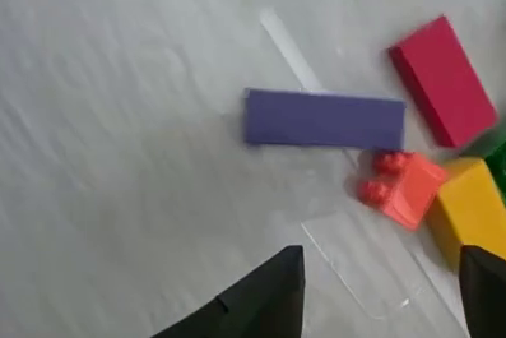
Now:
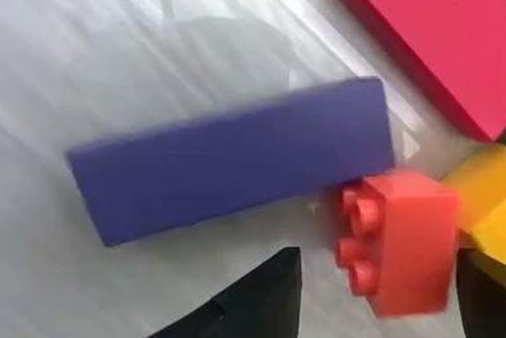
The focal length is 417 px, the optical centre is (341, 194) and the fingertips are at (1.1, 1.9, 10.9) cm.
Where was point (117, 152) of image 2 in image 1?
[274, 95]
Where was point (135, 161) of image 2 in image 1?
[280, 102]
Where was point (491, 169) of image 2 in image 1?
[453, 163]
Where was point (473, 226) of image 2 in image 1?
[439, 187]
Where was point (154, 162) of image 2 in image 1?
[289, 105]
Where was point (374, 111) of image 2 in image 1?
[396, 118]
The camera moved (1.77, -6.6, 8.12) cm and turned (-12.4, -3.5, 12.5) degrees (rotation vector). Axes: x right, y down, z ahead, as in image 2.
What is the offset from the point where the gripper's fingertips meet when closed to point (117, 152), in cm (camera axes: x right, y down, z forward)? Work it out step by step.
Match in image 1: (274, 95)
Lens distortion: small
Without the rotation = (274, 95) rotated by (12.4, 3.5, -12.5) degrees = (264, 11)
Disparity in x = 264 − 117 = 147 px
Pixels from centre = 264 − 341 = -77 px
Depth = (focal length × move right − pixels from centre × move ahead) / disparity = (417 × 1.77 − (-77) × 8.12) / 147 = (738.09 − (-625.24)) / 147 = 1363.33 / 147 = 9.3 cm
Right of the camera = (x − centre x) × depth / focal length = (117 − 341) × 9.3 / 417 = -5.0 cm
Down from the camera = (y − centre y) × depth / focal length = (152 − 194) × 9.3 / 417 = -0.9 cm
From the fingertips = (right, down, depth) − fingertips = (-5.0, -0.9, 9.3) − (1.1, 1.9, 10.9) = (-6.1, -2.8, -1.6) cm
Between the fingers? no
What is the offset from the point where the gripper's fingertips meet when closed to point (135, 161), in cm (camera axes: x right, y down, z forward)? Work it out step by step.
Match in image 1: (280, 102)
Lens distortion: small
Without the rotation = (280, 102) rotated by (12.4, 3.5, -12.5) degrees = (273, 17)
Disparity in y = 17 − 161 = -144 px
Pixels from centre = 17 − 194 = -177 px
Depth = (focal length × move down − pixels from centre × move ahead) / disparity = (417 × (-6.6) − (-177) × 8.12) / (-144) = (-2752.2 − (-1437.24)) / (-144) = -1314.96 / (-144) = 9.1 cm
Right of the camera = (x − centre x) × depth / focal length = (135 − 341) × 9.1 / 417 = -4.5 cm
Down from the camera = (y − centre y) × depth / focal length = (161 − 194) × 9.1 / 417 = -0.7 cm
From the fingertips = (right, down, depth) − fingertips = (-4.5, -0.7, 9.1) − (1.1, 1.9, 10.9) = (-5.6, -2.6, -1.8) cm
Between the fingers? no
